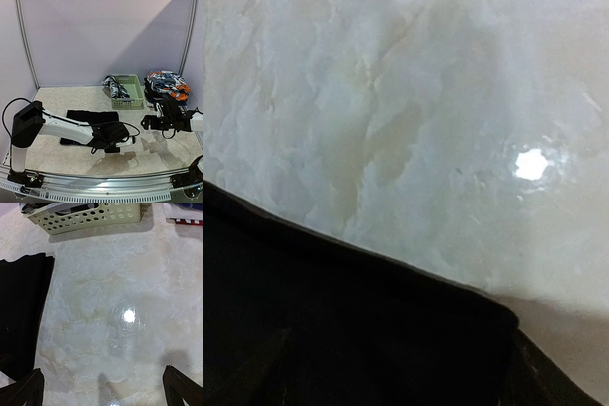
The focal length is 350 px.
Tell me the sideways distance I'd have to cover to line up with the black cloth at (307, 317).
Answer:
Left by 1.4 inches.
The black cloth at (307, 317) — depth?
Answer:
4.8 inches.
